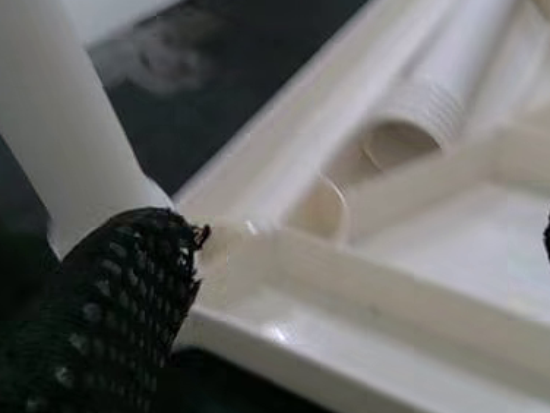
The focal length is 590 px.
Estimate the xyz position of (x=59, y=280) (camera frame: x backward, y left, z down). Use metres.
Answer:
(-0.077, 0.027, 0.009)

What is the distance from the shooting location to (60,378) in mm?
63

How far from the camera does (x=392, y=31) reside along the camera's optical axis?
0.380 meters

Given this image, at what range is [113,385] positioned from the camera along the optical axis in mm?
71

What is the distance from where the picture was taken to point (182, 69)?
0.415m

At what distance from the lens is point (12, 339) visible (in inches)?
2.61

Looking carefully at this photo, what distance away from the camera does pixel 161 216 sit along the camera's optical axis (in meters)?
0.097

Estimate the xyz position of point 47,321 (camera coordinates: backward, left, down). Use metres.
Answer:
(-0.068, 0.025, 0.013)

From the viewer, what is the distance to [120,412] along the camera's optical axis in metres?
0.072

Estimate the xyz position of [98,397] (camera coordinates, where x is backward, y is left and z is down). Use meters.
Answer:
(-0.069, 0.020, 0.021)

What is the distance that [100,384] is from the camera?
69 mm

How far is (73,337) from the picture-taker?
6.7 cm
